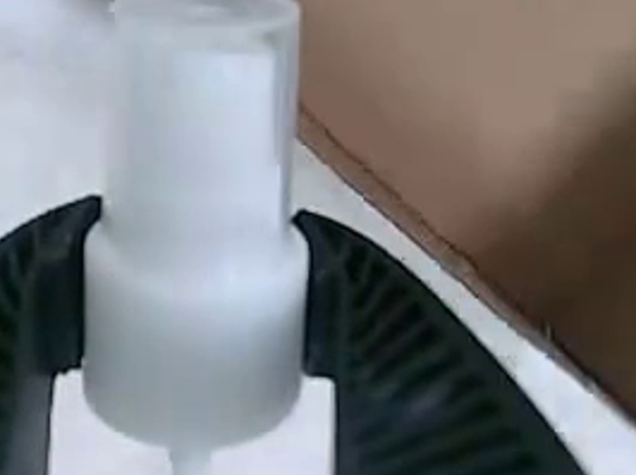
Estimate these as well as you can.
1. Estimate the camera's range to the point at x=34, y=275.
Roughly 117mm.
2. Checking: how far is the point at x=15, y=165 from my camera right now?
Depth: 214mm.
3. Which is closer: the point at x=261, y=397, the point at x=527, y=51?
Pretty sure it's the point at x=261, y=397.
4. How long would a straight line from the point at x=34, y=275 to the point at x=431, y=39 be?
Roughly 138mm in a straight line.
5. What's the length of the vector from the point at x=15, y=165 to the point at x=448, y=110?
Close to 94mm.
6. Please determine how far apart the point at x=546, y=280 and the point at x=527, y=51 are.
Best guess: 52mm.
